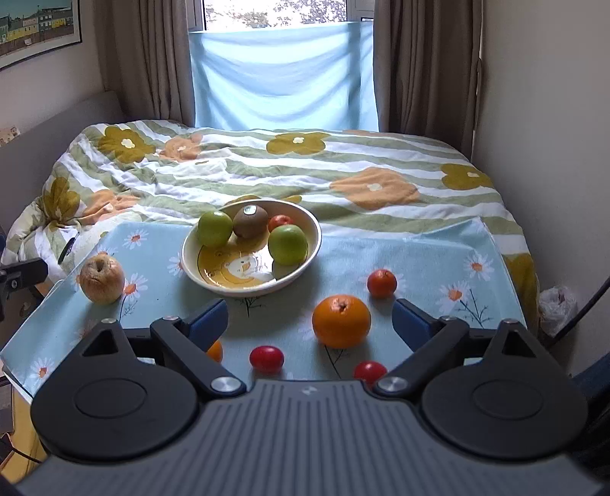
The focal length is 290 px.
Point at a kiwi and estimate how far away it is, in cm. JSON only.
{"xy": [251, 219], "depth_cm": 42.0}
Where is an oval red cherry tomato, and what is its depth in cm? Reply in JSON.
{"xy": [265, 359], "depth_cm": 26.0}
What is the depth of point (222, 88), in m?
1.534
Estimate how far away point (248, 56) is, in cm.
140.4
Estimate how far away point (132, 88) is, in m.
1.355
